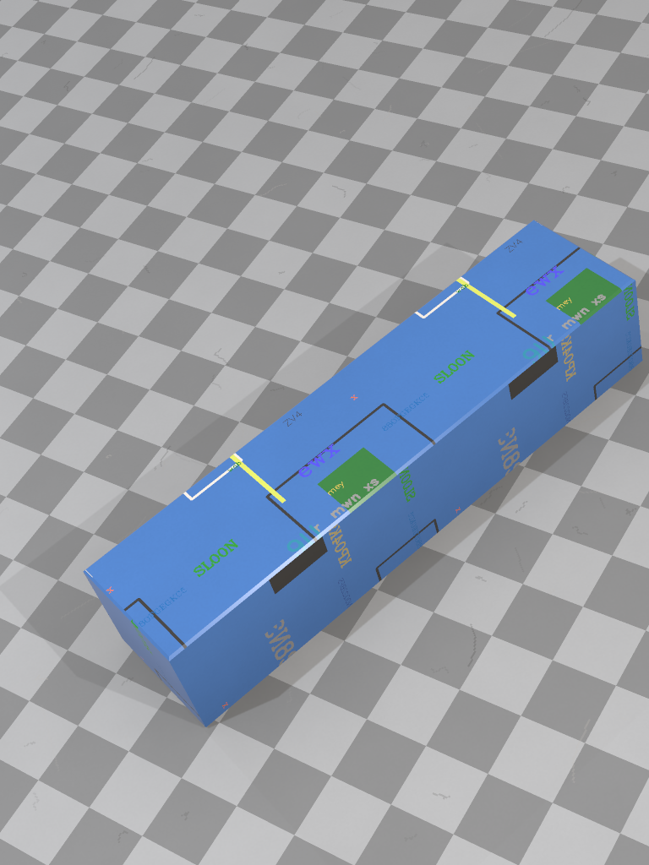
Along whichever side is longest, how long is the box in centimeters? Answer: It comes to about 18.8 cm.
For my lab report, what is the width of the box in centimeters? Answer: It's about 5.8 cm across.
